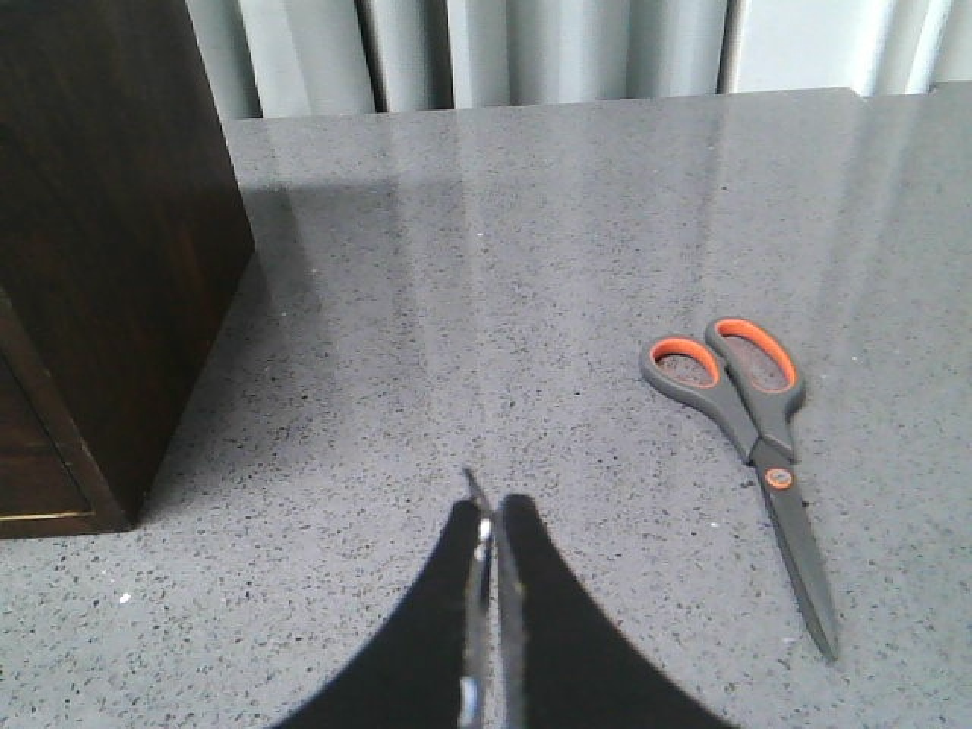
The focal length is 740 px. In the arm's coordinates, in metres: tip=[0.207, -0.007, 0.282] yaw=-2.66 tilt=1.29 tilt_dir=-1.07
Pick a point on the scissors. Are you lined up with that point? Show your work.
Scissors: pixel (751, 413)
Spot straight below the gripper: below the image
Offset right in the image ≈ 0.118 m
Offset up in the image ≈ 0.196 m
Image right, in the arm's axes = (cos(yaw), sin(yaw)) = (cos(-2.66), sin(-2.66)) = (-0.886, -0.463)
Image up, in the arm's axes = (-sin(yaw), cos(yaw)) = (0.463, -0.886)
Move = offset right · image right + offset up · image up = 0.118 · (-0.886, -0.463) + 0.196 · (0.463, -0.886) = (-0.014, -0.228) m
Target = tip + move = (0.207, -0.007) + (-0.014, -0.228) = (0.193, -0.235) m
Length of the move = √((-0.014)² + (-0.228)²) = 0.228 m
Lined up (within 0.02 m)? 0.228 ≥ 0.02, so no
